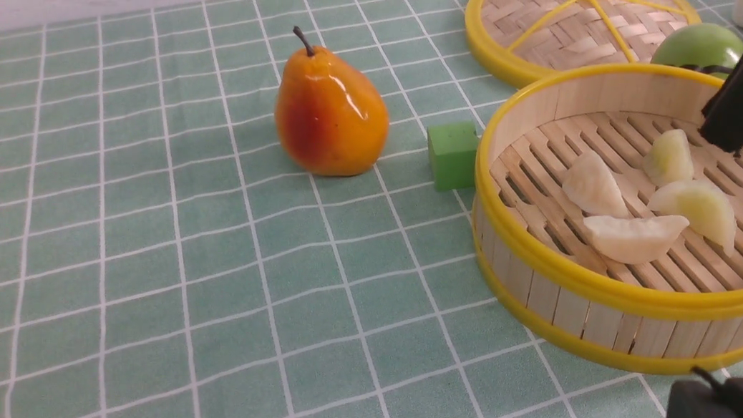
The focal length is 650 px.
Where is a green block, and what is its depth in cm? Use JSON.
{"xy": [453, 154], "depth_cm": 45.5}
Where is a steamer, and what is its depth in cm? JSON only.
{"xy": [643, 297], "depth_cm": 32.5}
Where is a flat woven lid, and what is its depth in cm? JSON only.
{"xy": [573, 32], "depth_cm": 58.1}
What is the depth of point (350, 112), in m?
0.441
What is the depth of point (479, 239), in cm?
40.4
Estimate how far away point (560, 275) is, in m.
0.339
